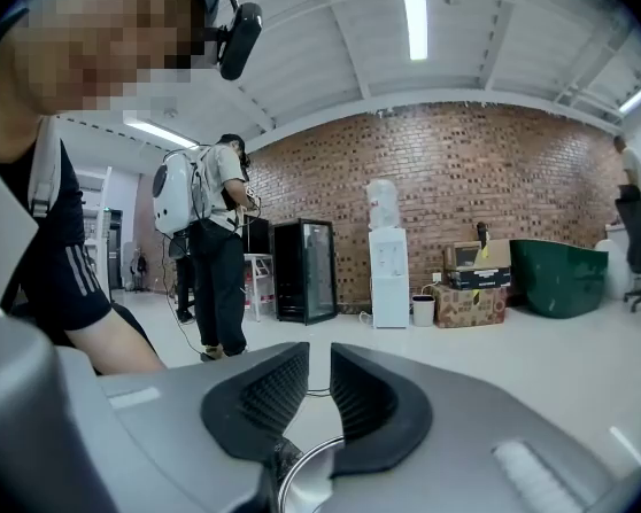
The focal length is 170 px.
**Report the depth value at pixel 449,284.
(1) 2.68 meters
(2) 1.47 meters**
2

**Of the two, pixel 205,331 and pixel 391,278, which one is farther back?
(1) pixel 205,331
(2) pixel 391,278**
2

**What's the distance between pixel 391,278 and pixel 205,331?
(1) 2.46 meters
(2) 1.41 meters
(3) 4.30 meters**
2

**What is the distance between the camera and pixel 284,323?
(1) 1.74 meters
(2) 1.07 meters
(3) 0.66 meters
(4) 2.82 meters**
1

